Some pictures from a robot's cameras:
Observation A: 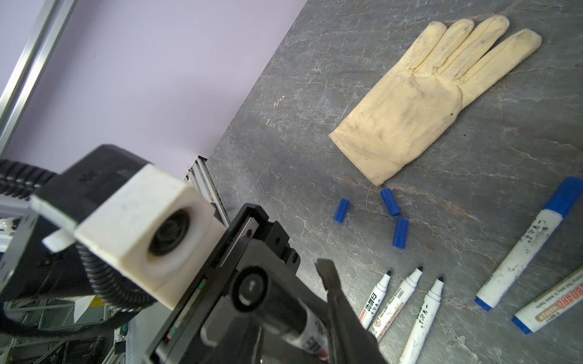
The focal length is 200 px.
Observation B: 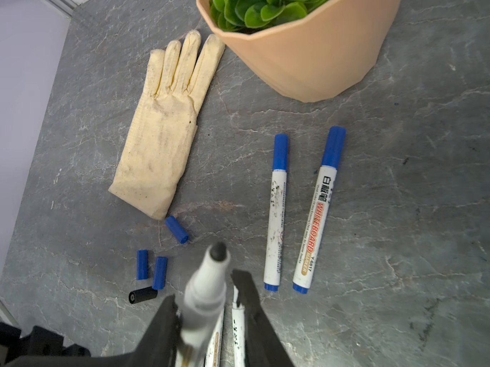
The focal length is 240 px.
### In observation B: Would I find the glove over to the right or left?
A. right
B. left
B

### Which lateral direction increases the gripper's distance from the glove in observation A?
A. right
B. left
B

